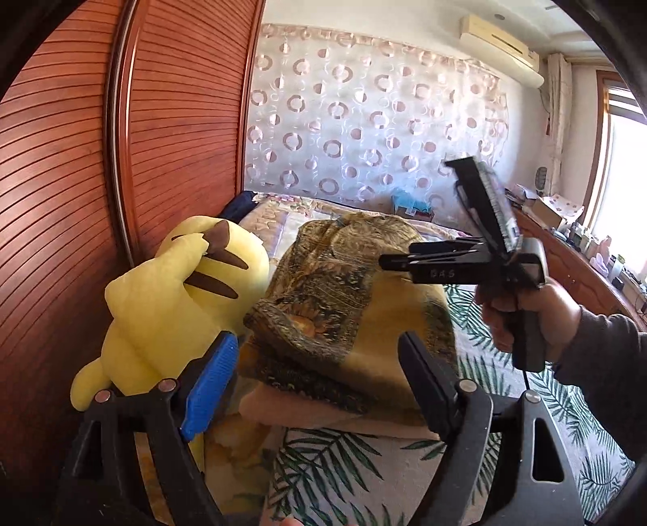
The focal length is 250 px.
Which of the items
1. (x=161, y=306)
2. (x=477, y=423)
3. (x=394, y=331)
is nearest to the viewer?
(x=477, y=423)

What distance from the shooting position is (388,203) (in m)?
1.905

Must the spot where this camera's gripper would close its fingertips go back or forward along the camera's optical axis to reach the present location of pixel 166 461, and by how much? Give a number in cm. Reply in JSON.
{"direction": "back", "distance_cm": 8.9}

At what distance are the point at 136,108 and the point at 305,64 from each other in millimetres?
1635

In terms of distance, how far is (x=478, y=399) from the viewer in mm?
62

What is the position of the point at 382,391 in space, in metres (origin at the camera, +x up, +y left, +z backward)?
(-0.076, -0.042, -0.145)

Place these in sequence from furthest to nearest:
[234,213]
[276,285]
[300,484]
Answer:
1. [234,213]
2. [276,285]
3. [300,484]

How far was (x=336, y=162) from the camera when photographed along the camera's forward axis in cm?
178.3

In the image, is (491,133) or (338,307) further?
(491,133)

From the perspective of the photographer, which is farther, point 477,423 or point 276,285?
point 276,285

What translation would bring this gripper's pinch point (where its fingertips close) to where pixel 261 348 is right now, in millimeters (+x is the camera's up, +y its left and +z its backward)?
(-19, 39, -40)

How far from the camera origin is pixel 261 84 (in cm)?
148.9

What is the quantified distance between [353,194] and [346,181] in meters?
0.119

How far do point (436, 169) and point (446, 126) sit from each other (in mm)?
372

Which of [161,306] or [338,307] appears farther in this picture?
[161,306]

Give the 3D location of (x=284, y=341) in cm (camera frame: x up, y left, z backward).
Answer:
(-4.0, 1.9, -14.3)

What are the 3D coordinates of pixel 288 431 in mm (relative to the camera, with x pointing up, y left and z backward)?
(-122, 22, -165)

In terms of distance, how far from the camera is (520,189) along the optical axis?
4.876 ft

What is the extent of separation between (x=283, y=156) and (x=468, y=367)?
6.304 ft

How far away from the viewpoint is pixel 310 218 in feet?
3.465

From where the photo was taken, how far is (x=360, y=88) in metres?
1.455

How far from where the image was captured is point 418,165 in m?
1.727

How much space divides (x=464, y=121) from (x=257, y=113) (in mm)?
1631

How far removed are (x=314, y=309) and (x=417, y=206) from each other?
1.838 metres

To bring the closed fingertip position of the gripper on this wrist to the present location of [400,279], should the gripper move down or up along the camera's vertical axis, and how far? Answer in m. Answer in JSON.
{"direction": "up", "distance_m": 0.028}

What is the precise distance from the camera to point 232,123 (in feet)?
2.652

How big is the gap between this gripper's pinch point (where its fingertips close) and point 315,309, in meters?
0.070
